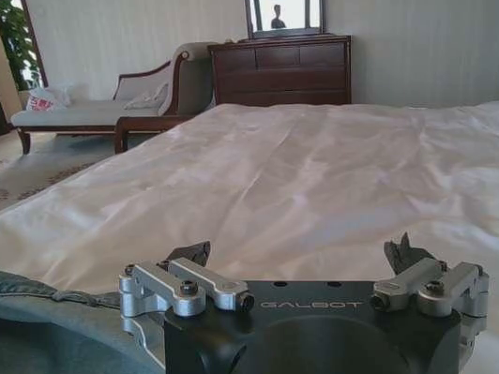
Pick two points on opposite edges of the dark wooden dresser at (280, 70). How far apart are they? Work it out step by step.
Physical span ≈ 112.4 cm
Edges: (213, 71), (349, 69)
Apparent span = √((349 − 213)² + (71 − 69)²) = 136 px
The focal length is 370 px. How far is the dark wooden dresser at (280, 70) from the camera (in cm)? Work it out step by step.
Depth = focal length × physical span ÷ apparent span = 370 × 112.4 ÷ 136 = 305.8 cm
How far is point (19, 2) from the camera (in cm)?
384.2
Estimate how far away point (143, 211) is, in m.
0.651
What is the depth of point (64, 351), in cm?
37.8
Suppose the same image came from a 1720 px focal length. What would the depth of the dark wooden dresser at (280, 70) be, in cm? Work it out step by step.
Depth = focal length × physical span ÷ apparent span = 1720 × 112.4 ÷ 136 = 1421.5 cm
